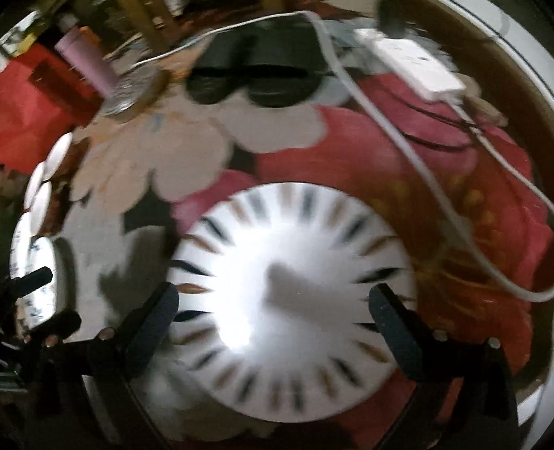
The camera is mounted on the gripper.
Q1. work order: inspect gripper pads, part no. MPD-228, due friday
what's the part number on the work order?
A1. MPD-228

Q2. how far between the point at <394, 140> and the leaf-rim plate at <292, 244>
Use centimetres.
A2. Approximately 16.0 centimetres

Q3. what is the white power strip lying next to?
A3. it's next to a pair of dark shoes or slippers.

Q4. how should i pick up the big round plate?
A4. grip it gently by the rim

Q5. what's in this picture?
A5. a robot gripper is reaching over a round white plate with a patterned rim on a floral surface, with a power strip, a cable and some other items around it.

